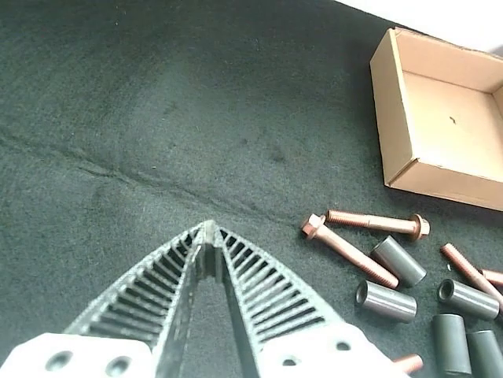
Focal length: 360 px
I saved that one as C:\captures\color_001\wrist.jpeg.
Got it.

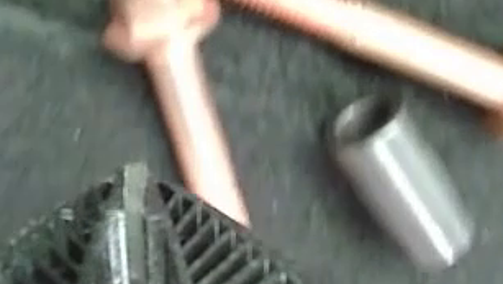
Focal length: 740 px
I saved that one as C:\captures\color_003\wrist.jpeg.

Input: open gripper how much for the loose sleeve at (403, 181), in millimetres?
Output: 16 mm.
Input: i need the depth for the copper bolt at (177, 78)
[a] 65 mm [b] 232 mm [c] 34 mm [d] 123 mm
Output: d
